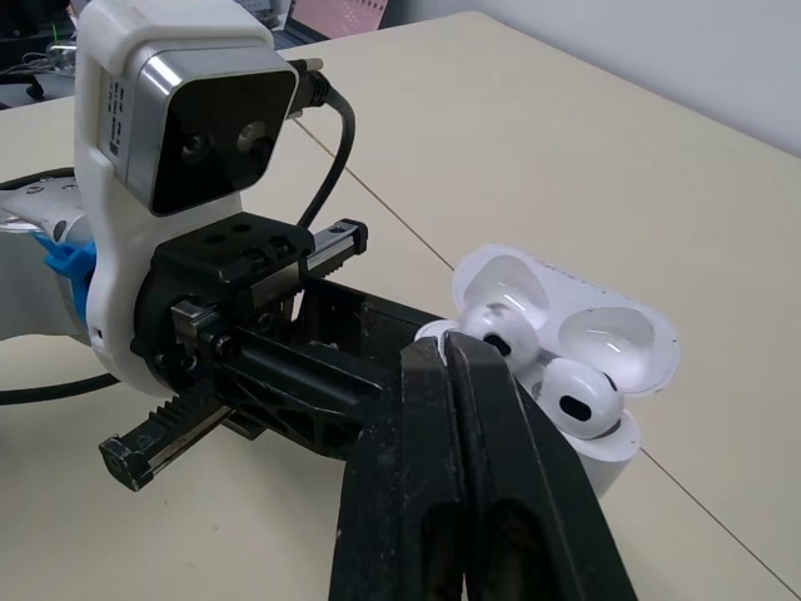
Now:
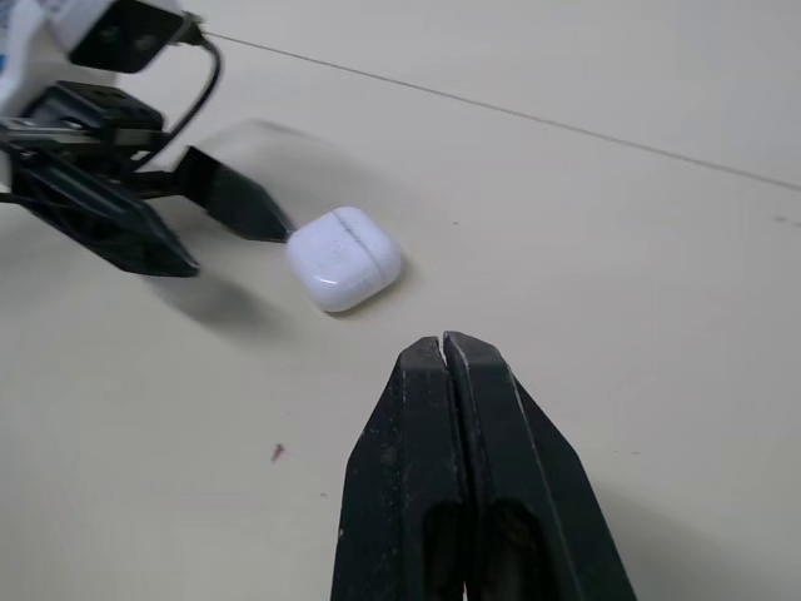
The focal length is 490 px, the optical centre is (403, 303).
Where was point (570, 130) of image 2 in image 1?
[668, 485]
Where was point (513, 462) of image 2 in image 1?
on the gripper
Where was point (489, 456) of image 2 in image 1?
on the gripper
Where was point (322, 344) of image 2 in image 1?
out of view
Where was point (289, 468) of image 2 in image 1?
out of view
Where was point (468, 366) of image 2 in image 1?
on the gripper
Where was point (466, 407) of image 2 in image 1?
on the gripper
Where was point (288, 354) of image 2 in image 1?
out of view
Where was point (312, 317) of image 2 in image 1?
out of view
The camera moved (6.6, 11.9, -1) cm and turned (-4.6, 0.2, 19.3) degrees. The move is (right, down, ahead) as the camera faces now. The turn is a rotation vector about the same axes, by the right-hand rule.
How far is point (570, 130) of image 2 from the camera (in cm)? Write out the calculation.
Match in image 1: (668, 485)
Lens distortion: small
With the camera's turn undone = (668, 485) rotated by (4.6, -0.2, -19.3) degrees = (699, 347)
Parallax in y = 347 − 130 = 217 px
Pixels from centre = 347 − 303 = 44 px
Depth = (focal length × move down − pixels from centre × move ahead) ÷ parallax = (490 × 11.9 − 44 × (-1)) ÷ 217 = (5831 − (-44)) ÷ 217 = 5875 ÷ 217 = 27.1 cm
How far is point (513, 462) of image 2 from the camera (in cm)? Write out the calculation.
Match in image 1: it moves with the camera, so can't triangulate
Depth ≈ 6.1 cm
